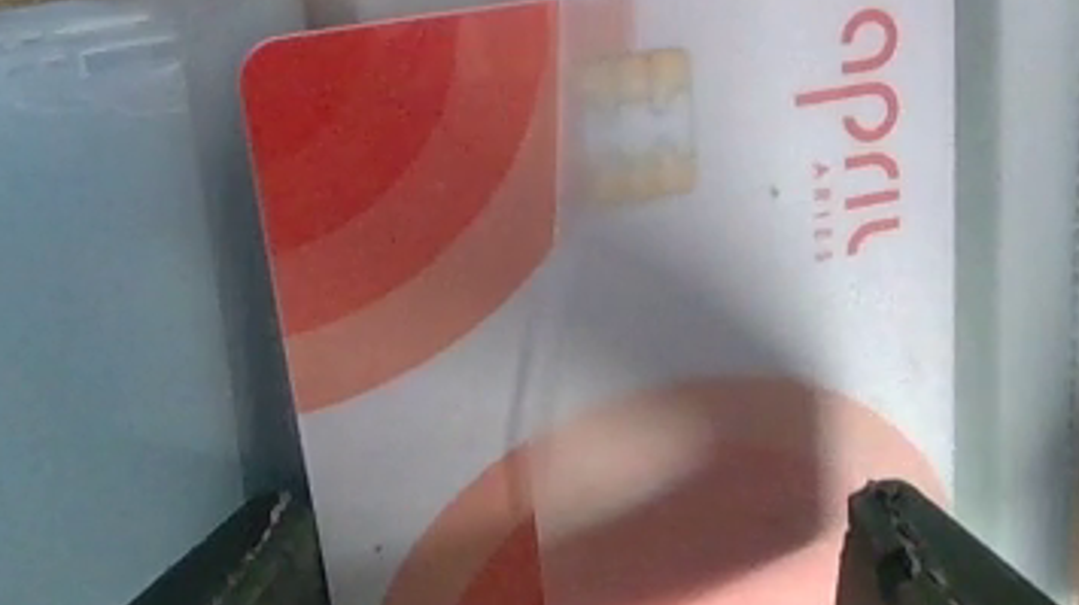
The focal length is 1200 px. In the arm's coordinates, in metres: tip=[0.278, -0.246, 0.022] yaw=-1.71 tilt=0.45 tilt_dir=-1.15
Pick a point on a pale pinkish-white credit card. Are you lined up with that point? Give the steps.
Pale pinkish-white credit card: pixel (612, 244)
Where the gripper would land: (585, 562)
Error right in the image ≈ 0.002 m
Error up in the image ≈ 0.027 m
Image right, in the arm's axes = (cos(yaw), sin(yaw)) = (cos(-1.71), sin(-1.71)) = (-0.139, -0.990)
Image up, in the arm's axes = (-sin(yaw), cos(yaw)) = (0.990, -0.139)
Move = error right * image right + error up * image up = 0.002 * (-0.139, -0.990) + 0.027 * (0.990, -0.139) = (0.026, -0.006) m
Goal = tip + move = (0.278, -0.246) + (0.026, -0.006) = (0.304, -0.252) m
Length of the move = sqrt(0.026^2 + (-0.006)^2) = 0.027 m
Lined up (within 0.02 m)? 0.027 >= 0.02, so no
